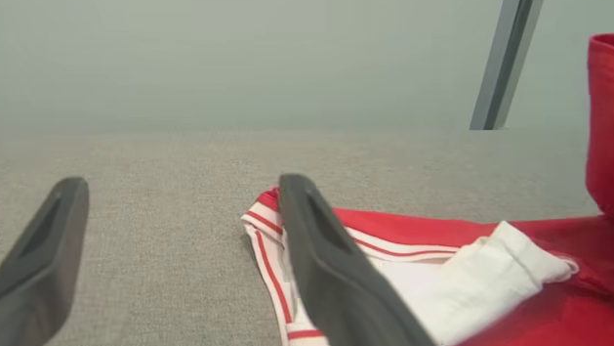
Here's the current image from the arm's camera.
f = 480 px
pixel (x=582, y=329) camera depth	12 in
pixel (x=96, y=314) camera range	10 in
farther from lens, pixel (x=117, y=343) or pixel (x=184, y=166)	pixel (x=184, y=166)
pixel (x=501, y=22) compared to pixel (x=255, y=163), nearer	pixel (x=255, y=163)
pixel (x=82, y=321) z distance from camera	10 in
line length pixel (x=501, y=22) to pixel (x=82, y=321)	32 in
